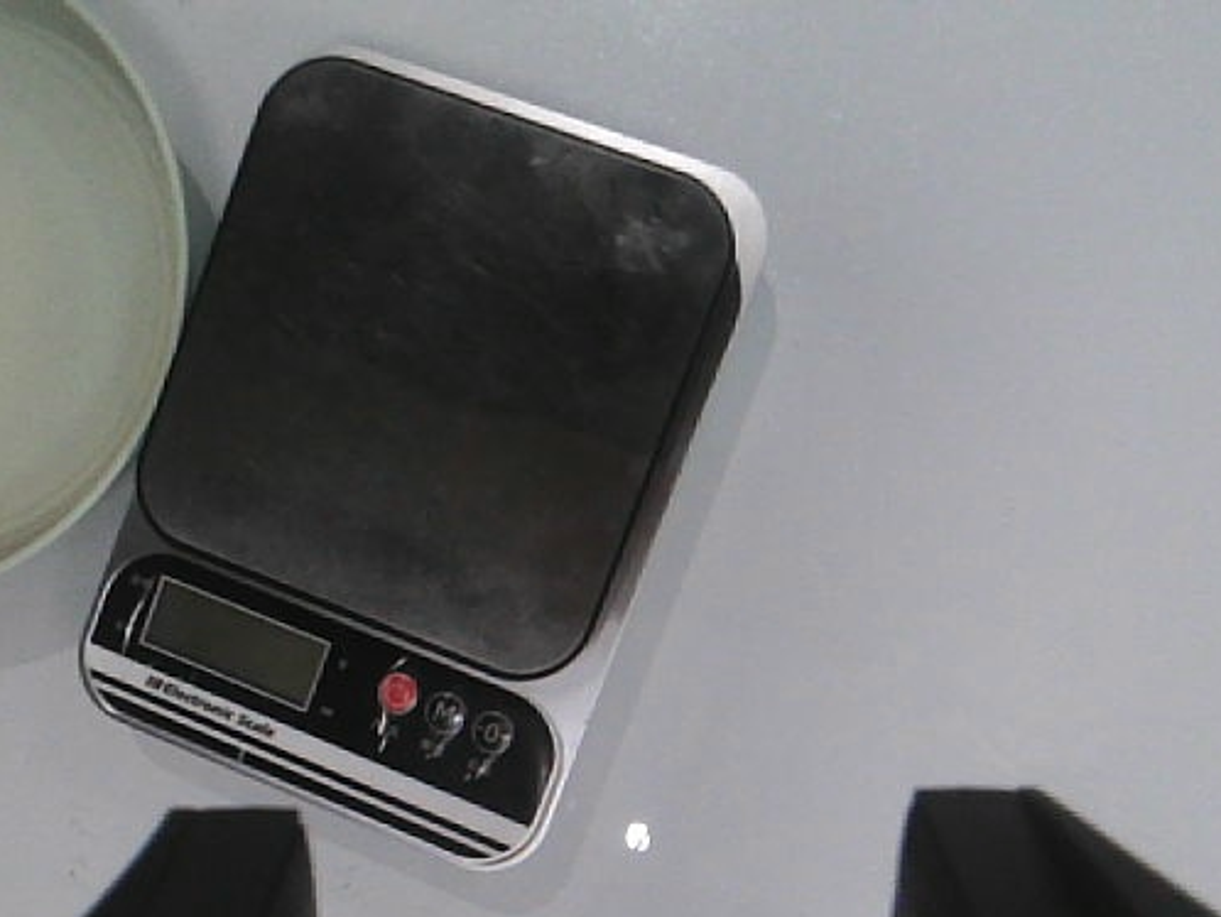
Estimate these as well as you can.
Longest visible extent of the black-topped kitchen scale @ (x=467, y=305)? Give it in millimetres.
Estimated 199 millimetres.
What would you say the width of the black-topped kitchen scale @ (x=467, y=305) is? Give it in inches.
Approximately 5.6 inches.
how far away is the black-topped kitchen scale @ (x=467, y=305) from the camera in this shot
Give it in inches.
12.8 inches, roughly.
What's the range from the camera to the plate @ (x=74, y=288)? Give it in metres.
I'd say 0.375 metres.
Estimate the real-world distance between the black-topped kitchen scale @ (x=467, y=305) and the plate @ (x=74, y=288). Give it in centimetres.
Somewhere around 13.6 centimetres.
